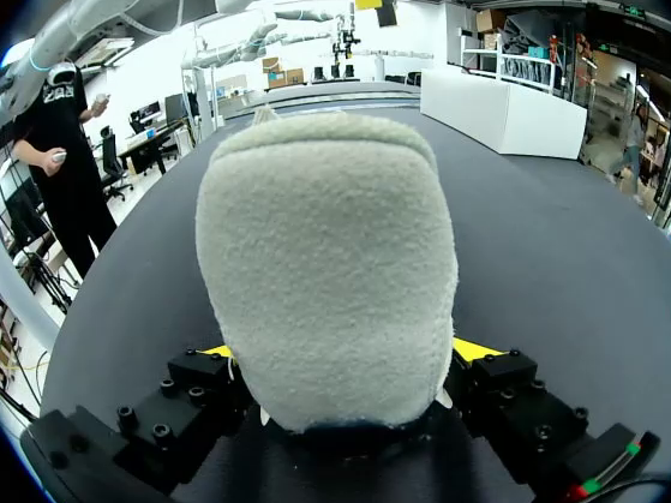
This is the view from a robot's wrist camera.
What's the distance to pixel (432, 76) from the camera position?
508 mm.
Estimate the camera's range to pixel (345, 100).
1020 mm.
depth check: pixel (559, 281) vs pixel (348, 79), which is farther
Pixel (348, 79).
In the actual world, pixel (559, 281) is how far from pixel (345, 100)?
1145 mm.
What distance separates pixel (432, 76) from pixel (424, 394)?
707 mm.
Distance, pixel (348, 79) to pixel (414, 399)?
3828 mm.
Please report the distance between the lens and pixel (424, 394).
66 mm.
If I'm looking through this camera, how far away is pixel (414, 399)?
66 mm.
